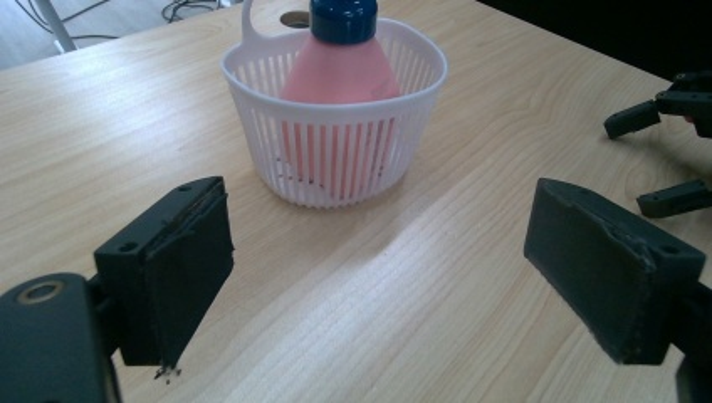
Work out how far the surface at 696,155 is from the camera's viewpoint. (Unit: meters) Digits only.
0.342
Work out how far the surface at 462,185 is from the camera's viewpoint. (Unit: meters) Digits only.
0.296
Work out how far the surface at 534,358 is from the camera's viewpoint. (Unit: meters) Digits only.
0.212
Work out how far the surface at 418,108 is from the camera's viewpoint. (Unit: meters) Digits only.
0.220
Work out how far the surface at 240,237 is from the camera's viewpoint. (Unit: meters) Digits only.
0.251
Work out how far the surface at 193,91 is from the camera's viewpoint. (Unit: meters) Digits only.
0.353
